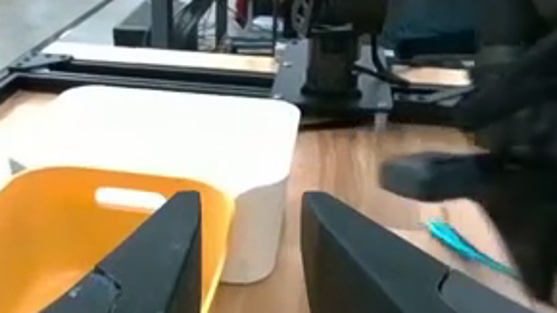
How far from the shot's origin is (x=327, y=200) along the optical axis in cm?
10.3

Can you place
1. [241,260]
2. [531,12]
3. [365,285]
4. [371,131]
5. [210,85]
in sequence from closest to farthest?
[365,285] < [531,12] < [241,260] < [371,131] < [210,85]

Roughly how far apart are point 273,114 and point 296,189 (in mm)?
90

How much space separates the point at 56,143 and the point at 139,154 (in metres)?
0.07

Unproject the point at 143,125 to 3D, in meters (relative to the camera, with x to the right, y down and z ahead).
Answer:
(-0.104, -0.023, 0.466)

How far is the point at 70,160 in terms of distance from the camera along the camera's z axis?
41.8cm

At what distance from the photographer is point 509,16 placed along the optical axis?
1.138ft

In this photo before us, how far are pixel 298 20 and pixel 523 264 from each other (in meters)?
0.37

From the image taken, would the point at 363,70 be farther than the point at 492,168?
Yes

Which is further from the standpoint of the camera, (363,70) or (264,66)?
(264,66)

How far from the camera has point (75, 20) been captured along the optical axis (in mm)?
3839

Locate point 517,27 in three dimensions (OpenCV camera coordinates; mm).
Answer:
(126, -69, 345)

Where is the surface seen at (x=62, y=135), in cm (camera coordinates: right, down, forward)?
(-16.2, -1.6, 45.2)

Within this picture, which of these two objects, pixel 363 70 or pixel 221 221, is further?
pixel 363 70

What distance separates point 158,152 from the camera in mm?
432

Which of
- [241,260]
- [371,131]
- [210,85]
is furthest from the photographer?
[210,85]

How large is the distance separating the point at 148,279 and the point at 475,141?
13.26 inches

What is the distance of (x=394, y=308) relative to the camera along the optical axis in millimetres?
71

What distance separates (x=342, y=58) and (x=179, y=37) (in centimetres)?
148.1

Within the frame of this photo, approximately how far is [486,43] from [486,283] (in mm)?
174

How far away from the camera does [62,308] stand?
63 mm

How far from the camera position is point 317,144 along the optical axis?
0.62m

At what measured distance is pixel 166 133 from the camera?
0.46 m
